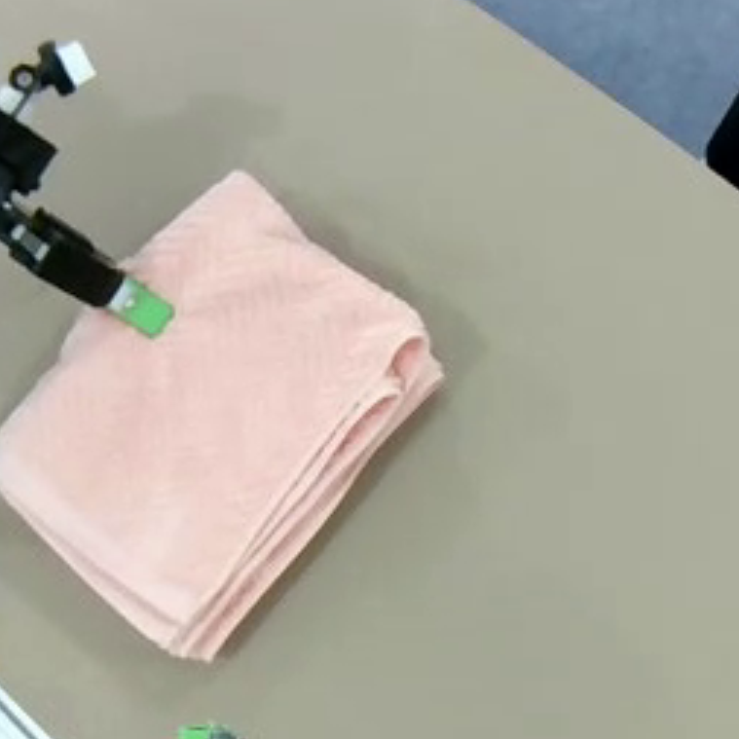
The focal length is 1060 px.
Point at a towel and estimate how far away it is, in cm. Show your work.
Location: (229, 407)
Edges: (78, 573), (338, 258)
Apparent size = √((338 − 78)² + (573 − 258)²) = 408 px
True size ≈ 25.7 cm
Distance = focal length × true size ÷ apparent size = 1060 × 25.7 ÷ 408 = 66.8 cm
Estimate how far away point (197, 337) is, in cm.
64.9
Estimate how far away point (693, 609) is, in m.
0.67
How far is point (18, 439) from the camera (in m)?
0.64
